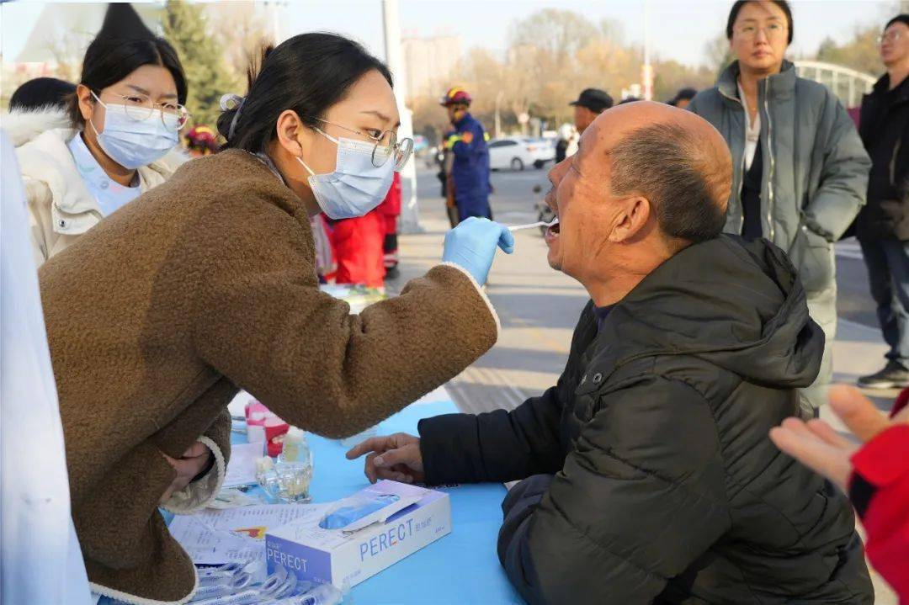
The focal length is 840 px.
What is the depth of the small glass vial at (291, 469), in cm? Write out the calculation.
Endpoints: (293, 427), (293, 502)
Actual size ~ 16.7 cm
Size in the image = 502 - 427 = 75 px
Distance from the camera = focal length * actual size / size in the image = 840 * 16.7 / 75 = 187.0 cm
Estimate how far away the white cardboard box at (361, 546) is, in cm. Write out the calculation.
Endpoints: (271, 570), (447, 493)
Actual size ~ 33.8 cm
Size in the image = sqrt((447 - 271)**2 + (570 - 493)**2) = 192 px
Distance from the camera = focal length * actual size / size in the image = 840 * 33.8 / 192 = 147.9 cm
